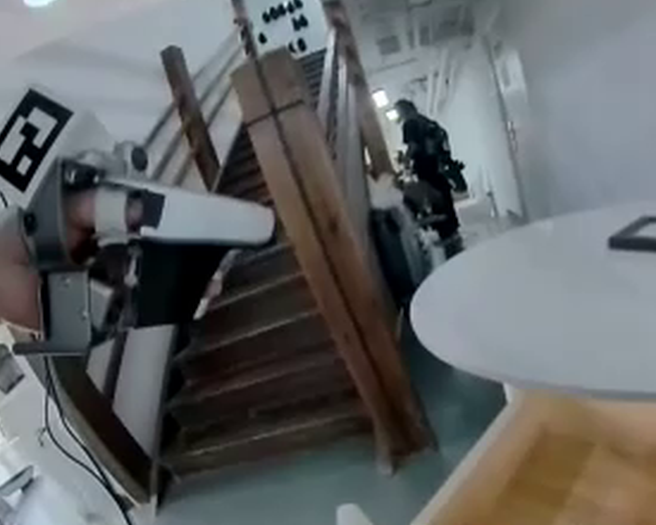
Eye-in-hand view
* **the spot at [535, 406] camera range:** 0.36 meters
* **the spot at [478, 497] camera range:** 0.30 meters
* **the spot at [287, 41] camera range:** 5.79 meters
* **the spot at [480, 48] camera range:** 3.49 meters
* **the spot at [182, 75] camera range:** 2.96 meters
* **the spot at [650, 387] camera range:** 0.14 meters
